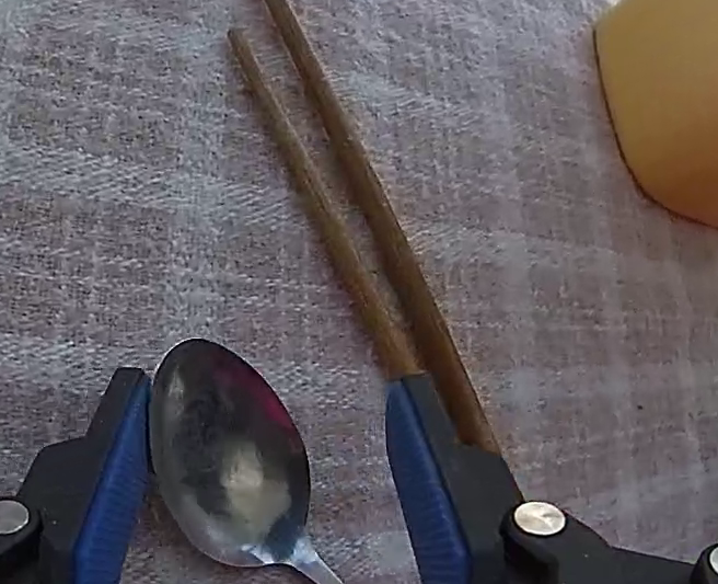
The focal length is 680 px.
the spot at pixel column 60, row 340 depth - 12 cm
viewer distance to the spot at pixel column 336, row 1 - 18 cm
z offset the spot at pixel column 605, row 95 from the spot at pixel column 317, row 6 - 8 cm
